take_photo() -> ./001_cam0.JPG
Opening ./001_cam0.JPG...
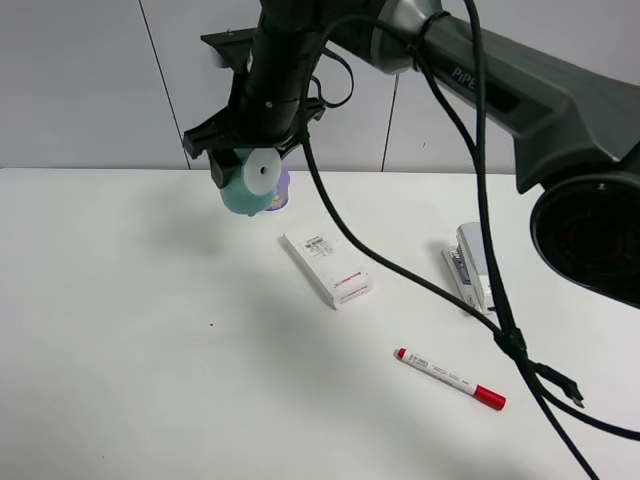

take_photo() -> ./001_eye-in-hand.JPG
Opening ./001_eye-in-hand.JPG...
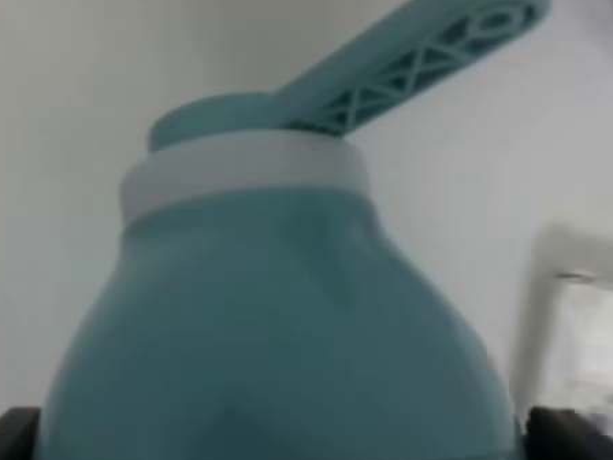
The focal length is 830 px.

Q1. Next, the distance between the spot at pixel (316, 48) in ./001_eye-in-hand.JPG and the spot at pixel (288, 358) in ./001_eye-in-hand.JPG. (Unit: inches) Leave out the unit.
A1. 9.3

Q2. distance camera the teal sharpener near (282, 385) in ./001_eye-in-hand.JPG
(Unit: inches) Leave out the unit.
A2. 3.4

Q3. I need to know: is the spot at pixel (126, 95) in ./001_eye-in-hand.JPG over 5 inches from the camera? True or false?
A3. true

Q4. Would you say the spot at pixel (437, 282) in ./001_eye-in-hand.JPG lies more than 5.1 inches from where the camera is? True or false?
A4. true

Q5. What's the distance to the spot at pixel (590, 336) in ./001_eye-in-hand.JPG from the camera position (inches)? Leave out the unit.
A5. 11.8

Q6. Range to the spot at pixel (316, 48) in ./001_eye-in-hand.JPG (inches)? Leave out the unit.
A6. 12.2

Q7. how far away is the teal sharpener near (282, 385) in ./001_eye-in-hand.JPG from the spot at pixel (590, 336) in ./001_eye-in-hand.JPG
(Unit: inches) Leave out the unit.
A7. 9.4

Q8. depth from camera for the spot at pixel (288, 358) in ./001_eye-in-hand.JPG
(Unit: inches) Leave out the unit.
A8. 3.4

